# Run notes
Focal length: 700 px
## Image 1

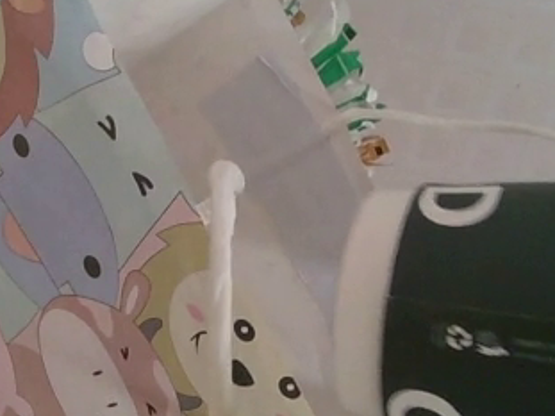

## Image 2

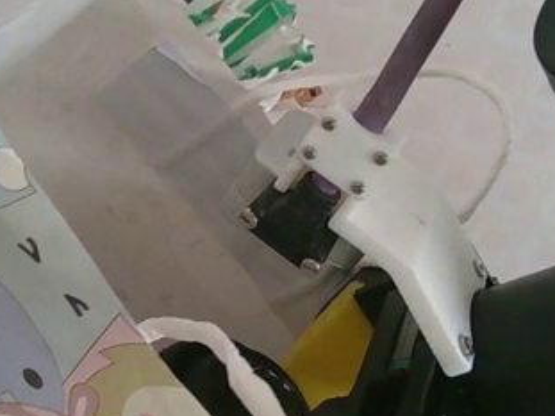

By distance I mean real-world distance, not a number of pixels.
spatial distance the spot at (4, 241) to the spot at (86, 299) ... 21 mm.
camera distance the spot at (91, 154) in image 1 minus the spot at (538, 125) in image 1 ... -442 mm.
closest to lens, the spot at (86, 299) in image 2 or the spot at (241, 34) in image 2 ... The spot at (86, 299) in image 2.
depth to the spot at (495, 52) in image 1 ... 611 mm.
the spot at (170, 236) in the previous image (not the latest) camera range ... 163 mm.
